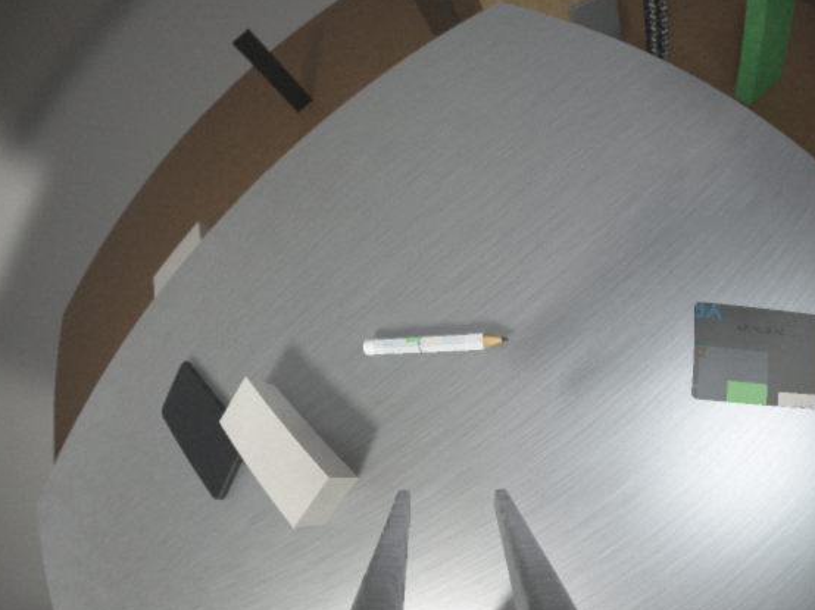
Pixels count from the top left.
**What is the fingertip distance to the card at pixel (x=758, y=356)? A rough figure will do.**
17 centimeters

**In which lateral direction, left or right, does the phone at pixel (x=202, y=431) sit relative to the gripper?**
left

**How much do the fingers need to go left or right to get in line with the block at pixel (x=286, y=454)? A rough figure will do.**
left: 10 centimeters

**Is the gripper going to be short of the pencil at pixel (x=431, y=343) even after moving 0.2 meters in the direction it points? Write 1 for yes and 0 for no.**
0

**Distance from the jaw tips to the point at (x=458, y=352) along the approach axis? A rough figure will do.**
9 centimeters

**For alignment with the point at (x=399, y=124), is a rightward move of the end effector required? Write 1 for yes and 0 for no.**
0

